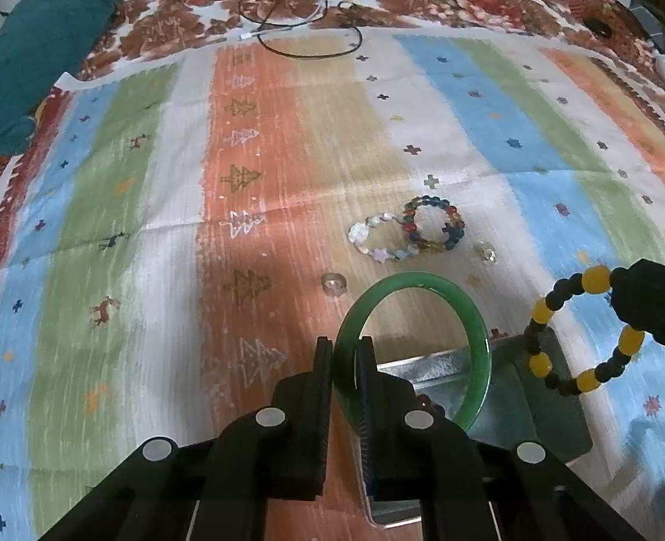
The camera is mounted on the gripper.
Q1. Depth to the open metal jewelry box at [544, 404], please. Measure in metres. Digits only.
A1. 0.222

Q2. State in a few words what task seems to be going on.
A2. Putting jewelry into a metal box

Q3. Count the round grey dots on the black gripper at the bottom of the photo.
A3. There are four round grey dots on the gripper.

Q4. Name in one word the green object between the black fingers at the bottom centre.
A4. Bangle

